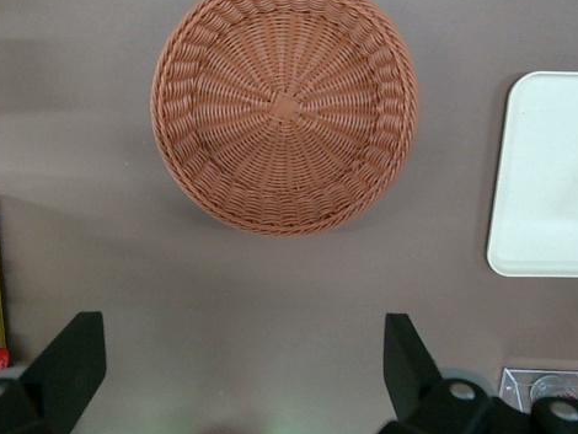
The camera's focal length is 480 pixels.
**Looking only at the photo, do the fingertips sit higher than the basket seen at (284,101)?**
No.

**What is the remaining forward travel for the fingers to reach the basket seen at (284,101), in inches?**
16.5in.

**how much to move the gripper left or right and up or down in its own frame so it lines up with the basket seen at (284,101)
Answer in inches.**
0.6in right; 2.4in up.

